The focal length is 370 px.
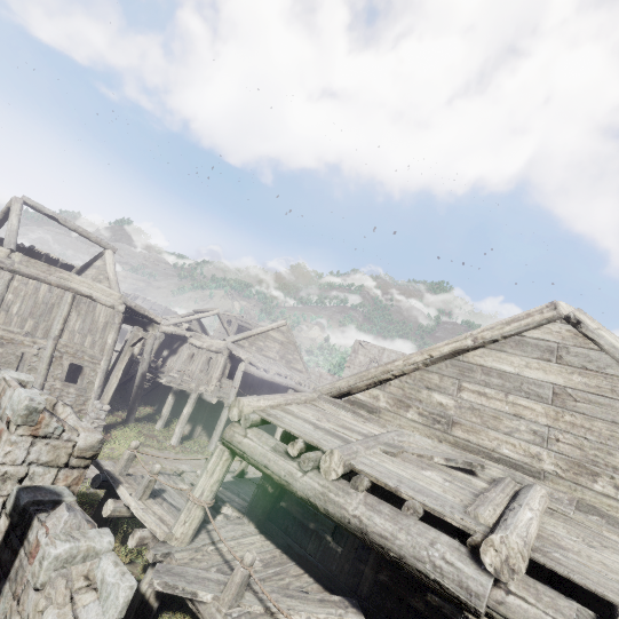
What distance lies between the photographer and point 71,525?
461cm

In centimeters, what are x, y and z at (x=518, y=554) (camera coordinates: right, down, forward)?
(212, 250, 379)

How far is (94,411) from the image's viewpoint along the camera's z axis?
15.0 metres

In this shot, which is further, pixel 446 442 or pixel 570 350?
pixel 446 442

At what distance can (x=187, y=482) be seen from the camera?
9.14 m

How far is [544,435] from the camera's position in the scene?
617 centimetres

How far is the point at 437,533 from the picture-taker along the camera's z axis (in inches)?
174

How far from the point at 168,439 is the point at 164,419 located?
1625 millimetres

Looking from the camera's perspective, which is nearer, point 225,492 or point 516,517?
point 516,517

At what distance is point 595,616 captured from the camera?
3768 mm

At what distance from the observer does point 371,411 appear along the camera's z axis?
316 inches

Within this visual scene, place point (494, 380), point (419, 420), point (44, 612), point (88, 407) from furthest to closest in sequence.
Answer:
point (88, 407)
point (419, 420)
point (494, 380)
point (44, 612)

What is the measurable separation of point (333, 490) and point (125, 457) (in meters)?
5.17

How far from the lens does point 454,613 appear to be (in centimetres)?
553

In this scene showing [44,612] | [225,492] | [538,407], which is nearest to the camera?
[44,612]

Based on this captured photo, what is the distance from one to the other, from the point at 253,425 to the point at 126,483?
3425mm

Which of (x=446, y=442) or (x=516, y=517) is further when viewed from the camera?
(x=446, y=442)

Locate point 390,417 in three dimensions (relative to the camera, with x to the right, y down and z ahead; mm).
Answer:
(1686, 2279, 7733)

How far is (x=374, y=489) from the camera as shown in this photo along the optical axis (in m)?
7.07

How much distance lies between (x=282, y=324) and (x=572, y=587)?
2195cm

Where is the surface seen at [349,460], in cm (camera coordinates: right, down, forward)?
(58, 223, 538)

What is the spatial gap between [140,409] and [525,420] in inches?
868

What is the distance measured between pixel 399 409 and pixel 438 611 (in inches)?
129
